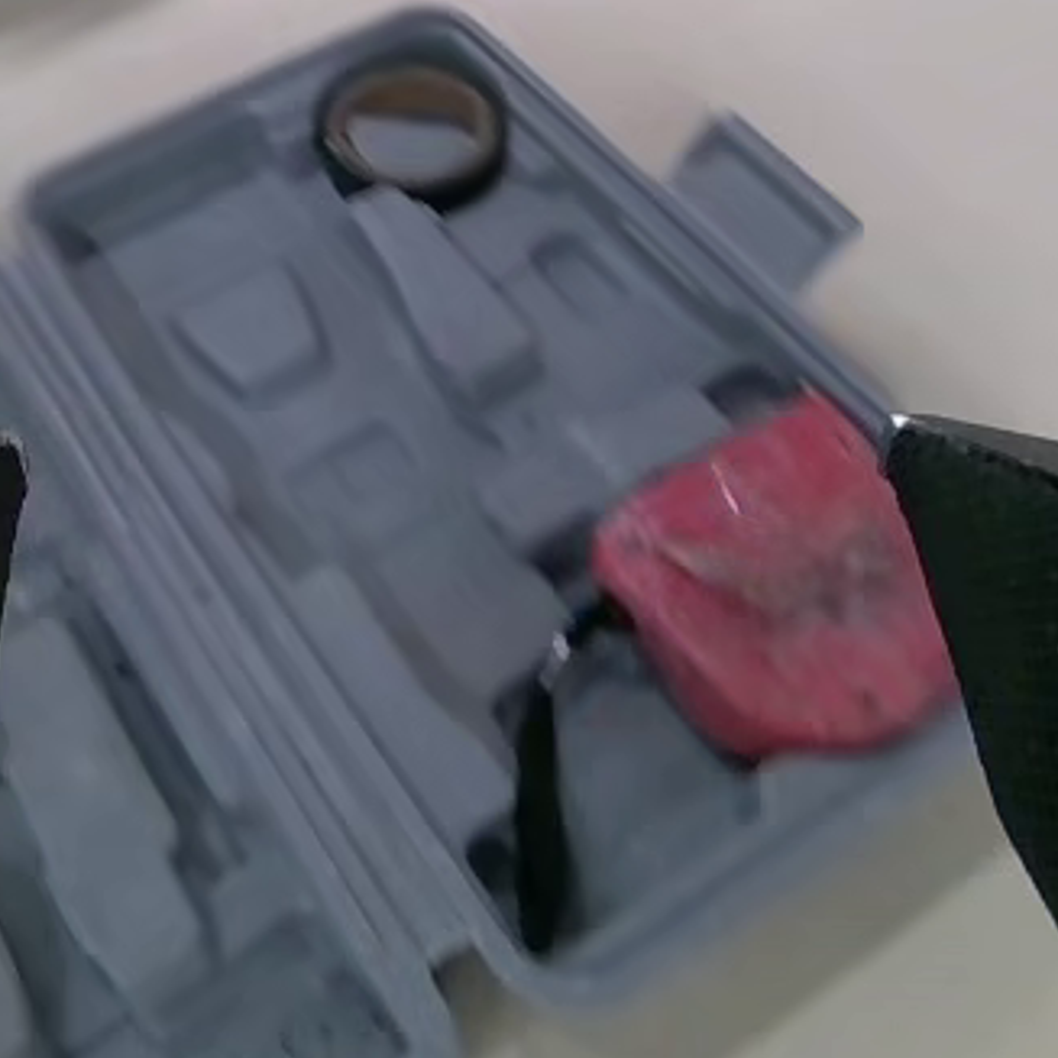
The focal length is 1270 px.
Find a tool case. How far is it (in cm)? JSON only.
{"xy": [328, 425], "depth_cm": 25.4}
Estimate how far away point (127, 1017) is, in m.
0.190
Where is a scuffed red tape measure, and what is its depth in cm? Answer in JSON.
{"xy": [758, 567], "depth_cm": 21.7}
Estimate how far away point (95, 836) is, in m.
0.203
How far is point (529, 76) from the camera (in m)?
0.296
